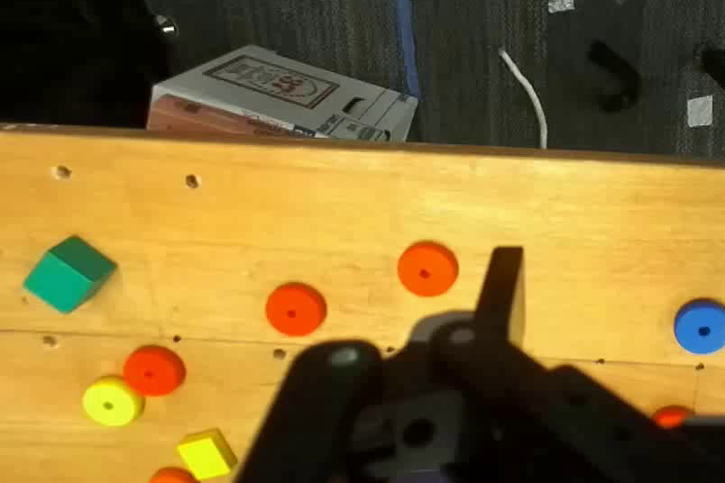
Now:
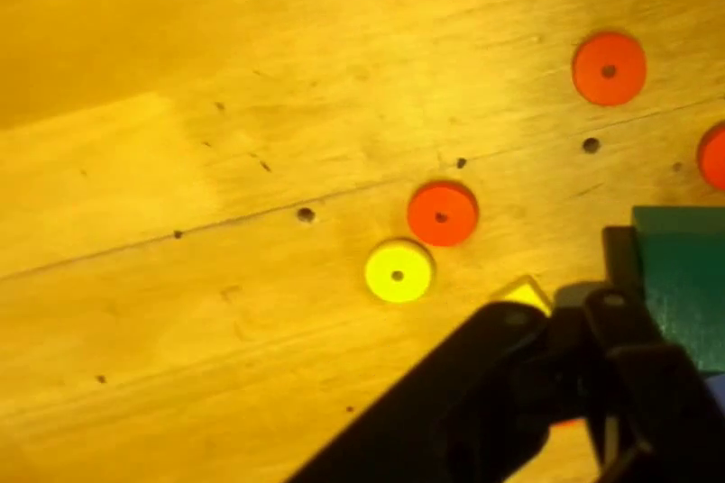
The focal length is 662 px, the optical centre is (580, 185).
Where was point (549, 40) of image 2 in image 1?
[257, 277]
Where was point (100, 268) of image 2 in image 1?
out of view
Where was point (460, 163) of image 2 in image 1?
[176, 339]
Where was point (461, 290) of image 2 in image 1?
[160, 426]
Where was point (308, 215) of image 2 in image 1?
[51, 342]
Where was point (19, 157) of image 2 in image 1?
out of view
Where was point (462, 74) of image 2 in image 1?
[186, 281]
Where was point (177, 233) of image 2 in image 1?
out of view
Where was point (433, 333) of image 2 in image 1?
[134, 449]
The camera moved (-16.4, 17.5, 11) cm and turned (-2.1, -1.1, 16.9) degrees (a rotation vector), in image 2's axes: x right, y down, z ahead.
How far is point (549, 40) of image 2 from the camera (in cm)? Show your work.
In image 1: (257, 277)
Lens distortion: small
Corrected for the turn = (257, 277) rotated by (2.1, 1.1, -16.9) degrees = (311, 339)
Shift in y = 339 - 40 = 299 px
Pixels from centre = 339 - 185 = 154 px
Depth = (focal length * move down - pixels from centre * move ahead) / shift = (662 * 17.5 - 154 * 11) / 299 = (11585 - 1694) / 299 = 9891 / 299 = 33.1 cm
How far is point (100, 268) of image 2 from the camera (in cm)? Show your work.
In image 1: out of view, so can't triangulate
Depth ≈ 36.2 cm
